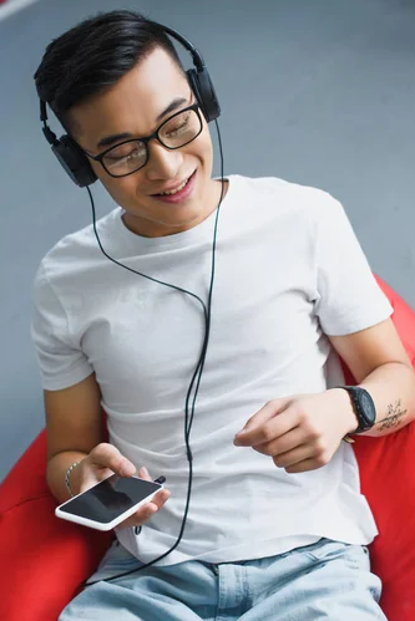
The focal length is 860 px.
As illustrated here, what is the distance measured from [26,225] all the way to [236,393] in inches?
51.7

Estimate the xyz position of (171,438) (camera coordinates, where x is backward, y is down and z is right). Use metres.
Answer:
(-1.23, 0.18, -0.05)

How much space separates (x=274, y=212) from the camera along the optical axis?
1244 millimetres

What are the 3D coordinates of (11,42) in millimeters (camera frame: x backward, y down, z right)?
(-3020, -949, -693)

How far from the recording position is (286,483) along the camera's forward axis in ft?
3.93

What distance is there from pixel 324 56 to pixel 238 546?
1.98 meters

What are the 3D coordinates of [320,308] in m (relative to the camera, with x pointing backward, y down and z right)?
(-1.24, 0.00, 0.16)

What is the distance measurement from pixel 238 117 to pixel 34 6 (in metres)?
1.12

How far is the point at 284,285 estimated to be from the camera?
122 centimetres

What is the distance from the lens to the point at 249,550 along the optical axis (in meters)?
1.15

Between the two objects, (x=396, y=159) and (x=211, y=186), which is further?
(x=396, y=159)

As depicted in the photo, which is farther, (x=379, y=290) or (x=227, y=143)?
(x=227, y=143)

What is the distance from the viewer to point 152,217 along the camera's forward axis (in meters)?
1.19

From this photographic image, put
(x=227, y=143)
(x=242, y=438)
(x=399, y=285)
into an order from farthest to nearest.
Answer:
1. (x=227, y=143)
2. (x=399, y=285)
3. (x=242, y=438)

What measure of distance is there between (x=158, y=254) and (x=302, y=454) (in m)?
0.36

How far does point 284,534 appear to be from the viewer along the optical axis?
1155mm

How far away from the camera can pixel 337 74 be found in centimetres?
266

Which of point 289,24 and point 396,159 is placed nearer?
point 396,159

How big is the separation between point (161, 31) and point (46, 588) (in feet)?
2.66

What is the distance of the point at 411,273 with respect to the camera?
205cm

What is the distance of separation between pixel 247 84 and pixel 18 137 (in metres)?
0.73

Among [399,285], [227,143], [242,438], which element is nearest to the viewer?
[242,438]

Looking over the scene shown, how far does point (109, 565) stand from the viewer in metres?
1.25
